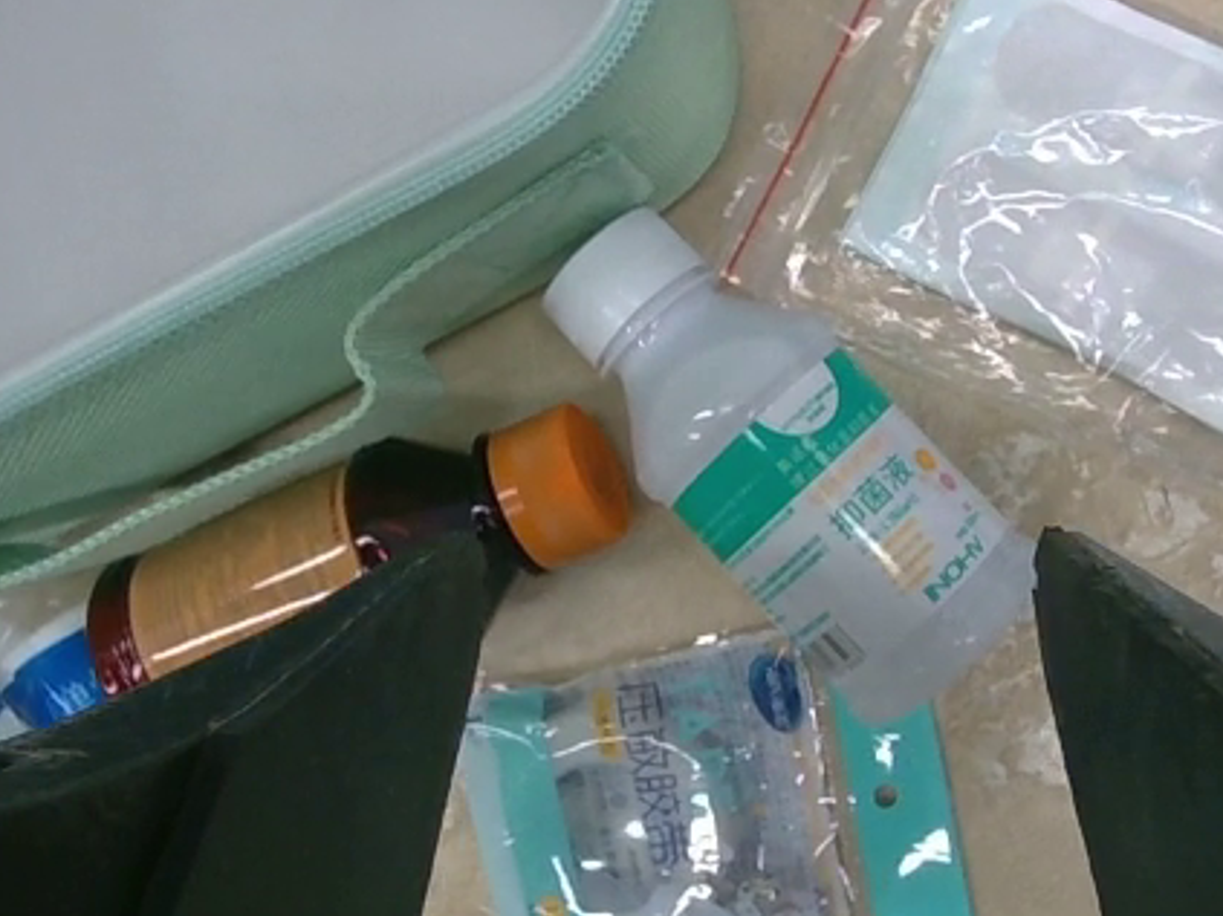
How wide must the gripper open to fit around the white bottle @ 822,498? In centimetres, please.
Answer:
4 cm
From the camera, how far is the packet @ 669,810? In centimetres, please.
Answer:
23 cm
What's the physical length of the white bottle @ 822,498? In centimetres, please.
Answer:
10 cm
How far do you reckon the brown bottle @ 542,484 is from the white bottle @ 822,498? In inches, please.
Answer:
2 in
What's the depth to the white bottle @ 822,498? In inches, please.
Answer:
7 in
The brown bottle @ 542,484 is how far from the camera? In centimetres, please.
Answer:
21 cm
